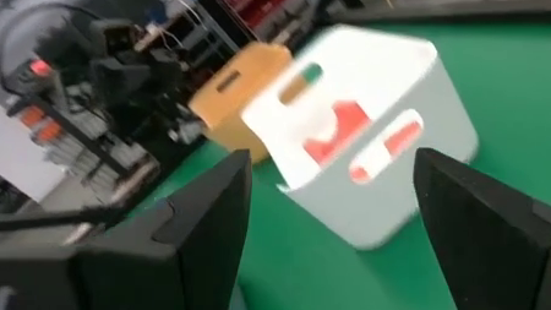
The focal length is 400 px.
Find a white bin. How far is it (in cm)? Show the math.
Pixel: (414, 83)
Opposite edges: (291, 198), (437, 55)
Apparent span = √((437 - 291)² + (198 - 55)²) = 204 px
Real span ≈ 12.5 cm
Distance = focal length × real span / apparent span = 400 × 12.5 / 204 = 24.5 cm
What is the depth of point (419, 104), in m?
0.243
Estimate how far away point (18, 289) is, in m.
0.036
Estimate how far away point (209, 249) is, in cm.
7.0
